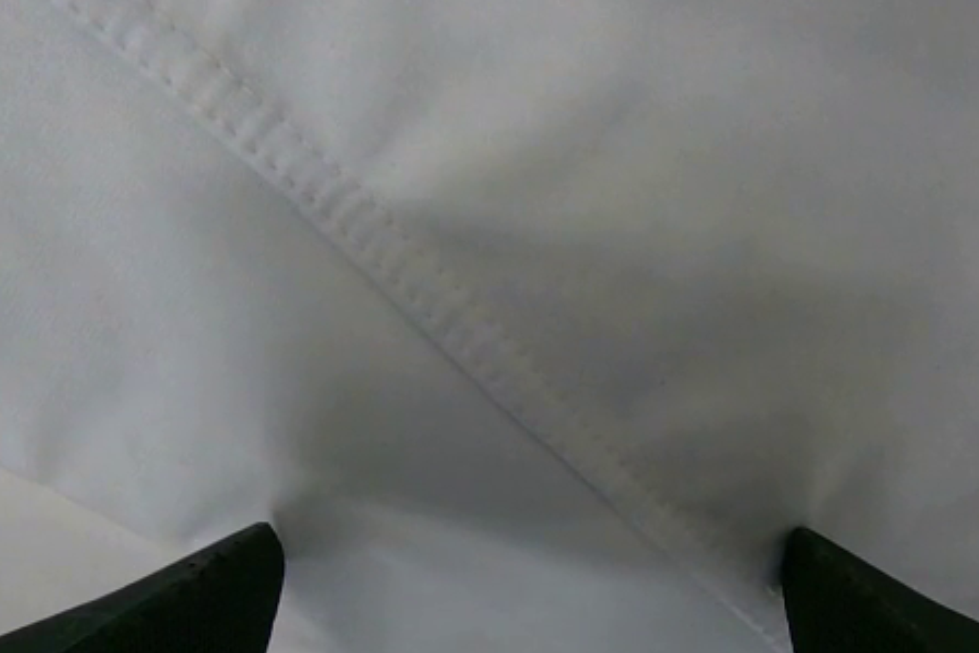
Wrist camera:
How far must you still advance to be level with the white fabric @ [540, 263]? 0.015 m.
